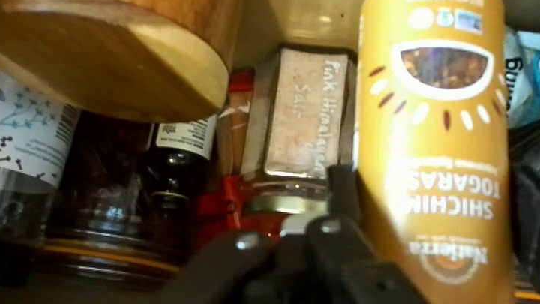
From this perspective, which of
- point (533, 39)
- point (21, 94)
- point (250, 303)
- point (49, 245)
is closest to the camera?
point (250, 303)

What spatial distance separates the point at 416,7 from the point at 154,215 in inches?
9.42

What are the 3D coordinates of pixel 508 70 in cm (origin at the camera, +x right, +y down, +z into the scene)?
(12.1, -4.2, 26.8)

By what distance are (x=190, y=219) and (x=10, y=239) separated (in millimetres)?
101

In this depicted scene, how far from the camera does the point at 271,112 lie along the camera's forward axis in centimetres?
30.8

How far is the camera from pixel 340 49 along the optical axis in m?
0.31

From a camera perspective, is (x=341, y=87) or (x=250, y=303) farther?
(x=341, y=87)

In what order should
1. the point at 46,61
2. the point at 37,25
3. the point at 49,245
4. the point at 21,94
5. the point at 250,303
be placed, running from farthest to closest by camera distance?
1. the point at 49,245
2. the point at 21,94
3. the point at 46,61
4. the point at 37,25
5. the point at 250,303

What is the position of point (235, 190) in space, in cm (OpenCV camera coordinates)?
(-2.0, 2.3, 32.9)

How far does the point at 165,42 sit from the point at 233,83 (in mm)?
149

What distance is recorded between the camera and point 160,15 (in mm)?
200

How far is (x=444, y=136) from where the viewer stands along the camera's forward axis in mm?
145

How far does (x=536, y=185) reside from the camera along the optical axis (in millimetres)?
142

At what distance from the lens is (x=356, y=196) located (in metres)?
0.14

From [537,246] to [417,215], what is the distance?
0.103 ft

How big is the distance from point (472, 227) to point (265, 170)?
0.557 ft

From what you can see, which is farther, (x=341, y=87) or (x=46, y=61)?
(x=341, y=87)

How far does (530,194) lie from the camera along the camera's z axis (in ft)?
0.46

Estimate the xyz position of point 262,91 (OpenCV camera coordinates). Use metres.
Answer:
(-0.004, -0.036, 0.329)

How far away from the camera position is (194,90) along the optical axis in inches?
9.16

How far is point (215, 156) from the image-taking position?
1.156 feet

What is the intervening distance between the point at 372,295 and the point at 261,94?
0.24 metres

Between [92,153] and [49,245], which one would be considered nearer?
[49,245]
